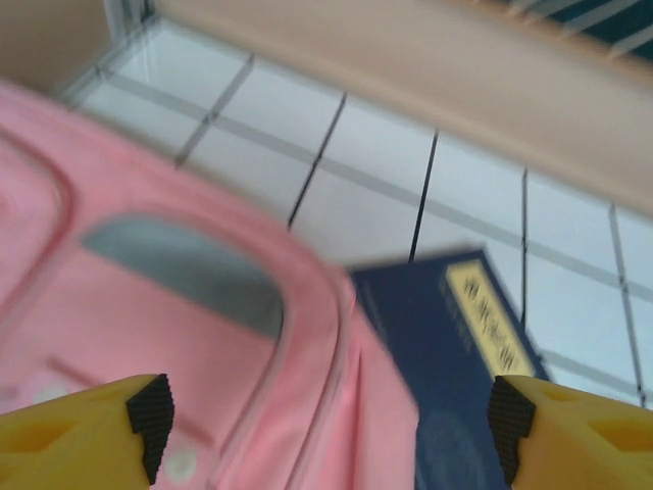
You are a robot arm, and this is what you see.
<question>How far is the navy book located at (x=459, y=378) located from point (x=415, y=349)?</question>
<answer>1.4 in</answer>
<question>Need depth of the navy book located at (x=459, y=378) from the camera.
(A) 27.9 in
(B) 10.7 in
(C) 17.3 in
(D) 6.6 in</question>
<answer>B</answer>
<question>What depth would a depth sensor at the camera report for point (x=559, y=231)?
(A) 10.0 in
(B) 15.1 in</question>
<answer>B</answer>
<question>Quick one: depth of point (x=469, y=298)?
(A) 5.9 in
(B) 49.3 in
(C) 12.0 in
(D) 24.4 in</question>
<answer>C</answer>
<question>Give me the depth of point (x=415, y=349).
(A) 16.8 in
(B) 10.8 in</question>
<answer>B</answer>
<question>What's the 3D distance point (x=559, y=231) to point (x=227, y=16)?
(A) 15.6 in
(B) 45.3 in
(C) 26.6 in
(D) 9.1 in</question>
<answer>A</answer>
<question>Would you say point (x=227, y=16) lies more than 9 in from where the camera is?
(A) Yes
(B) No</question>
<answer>A</answer>
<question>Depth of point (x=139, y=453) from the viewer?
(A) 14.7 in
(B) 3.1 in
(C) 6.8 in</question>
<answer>B</answer>
